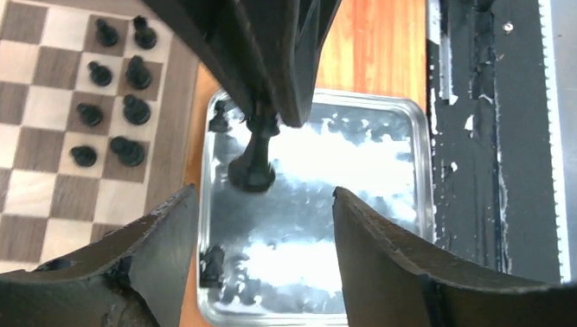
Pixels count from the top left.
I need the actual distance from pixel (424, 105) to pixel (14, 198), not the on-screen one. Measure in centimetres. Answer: 33.2 cm.
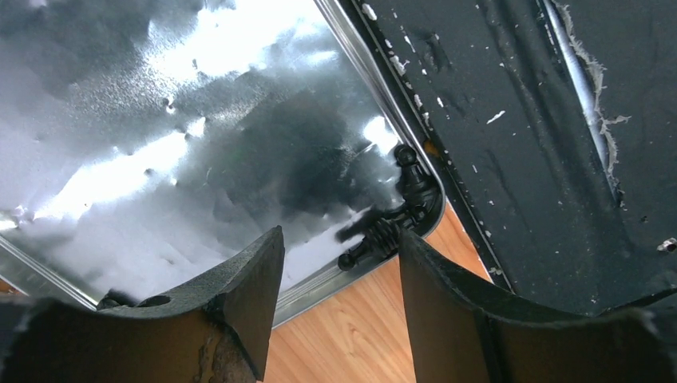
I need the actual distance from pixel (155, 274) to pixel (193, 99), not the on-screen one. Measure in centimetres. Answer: 9.0 cm.
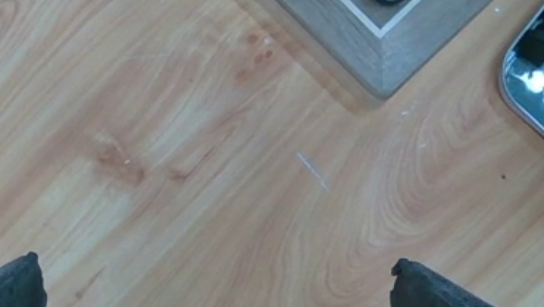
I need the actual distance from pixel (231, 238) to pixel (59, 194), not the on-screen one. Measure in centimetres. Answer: 8.9 cm.
